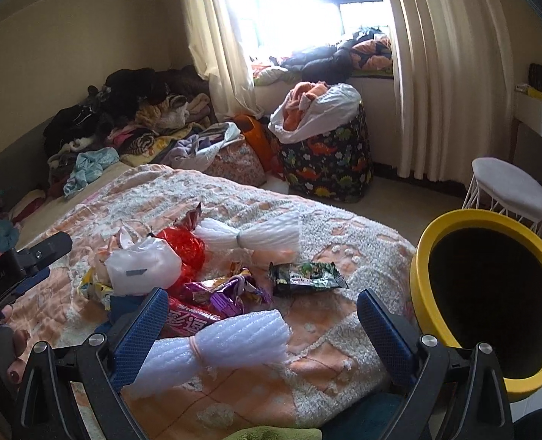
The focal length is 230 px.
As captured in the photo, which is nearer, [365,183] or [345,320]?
[345,320]

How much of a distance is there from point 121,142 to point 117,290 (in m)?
1.59

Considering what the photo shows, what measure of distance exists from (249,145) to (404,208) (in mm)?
1034

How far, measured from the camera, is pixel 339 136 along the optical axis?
99.0 cm

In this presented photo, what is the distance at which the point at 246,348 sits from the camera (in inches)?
5.65

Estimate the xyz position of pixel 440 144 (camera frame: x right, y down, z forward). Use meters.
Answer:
(0.874, -0.394, 0.915)

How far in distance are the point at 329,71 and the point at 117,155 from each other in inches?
55.00

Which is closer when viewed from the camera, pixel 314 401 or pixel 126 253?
pixel 314 401

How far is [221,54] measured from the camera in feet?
4.38

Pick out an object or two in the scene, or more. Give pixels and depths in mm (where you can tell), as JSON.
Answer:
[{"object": "dinosaur-print hamper", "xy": [325, 160], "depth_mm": 1075}, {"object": "yellow-rimmed black bin", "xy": [492, 300]}, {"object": "pink wrapper", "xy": [189, 319], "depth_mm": 185}, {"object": "foam net roll", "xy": [223, 349]}, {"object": "dark green packet", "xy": [306, 277], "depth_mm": 235}, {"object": "white stool", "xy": [507, 194]}]

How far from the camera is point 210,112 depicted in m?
1.68

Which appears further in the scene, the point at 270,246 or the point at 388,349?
the point at 270,246

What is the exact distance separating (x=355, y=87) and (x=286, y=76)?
51.5cm

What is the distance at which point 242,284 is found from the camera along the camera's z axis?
21.3 cm

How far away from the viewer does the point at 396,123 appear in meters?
1.06

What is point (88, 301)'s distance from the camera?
9.58 inches

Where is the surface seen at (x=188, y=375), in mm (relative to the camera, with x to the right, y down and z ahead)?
(-61, 116, 136)

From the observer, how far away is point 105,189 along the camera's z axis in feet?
2.18
